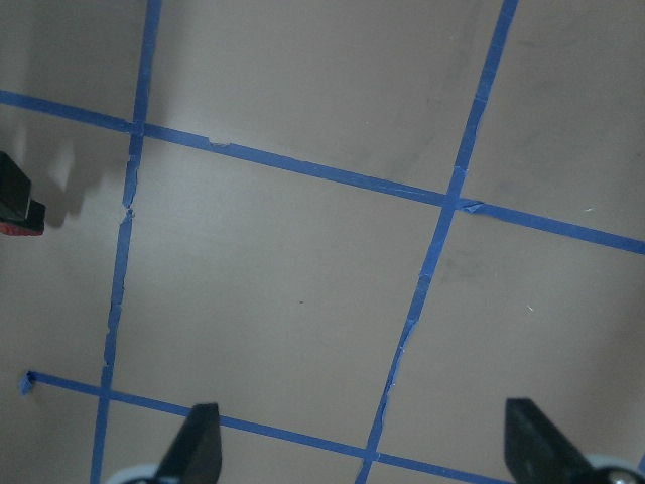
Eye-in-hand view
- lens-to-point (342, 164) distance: 0.35 m
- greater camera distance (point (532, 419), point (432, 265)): point (432, 265)
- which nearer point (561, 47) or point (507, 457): point (507, 457)
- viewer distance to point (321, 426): 0.42 m
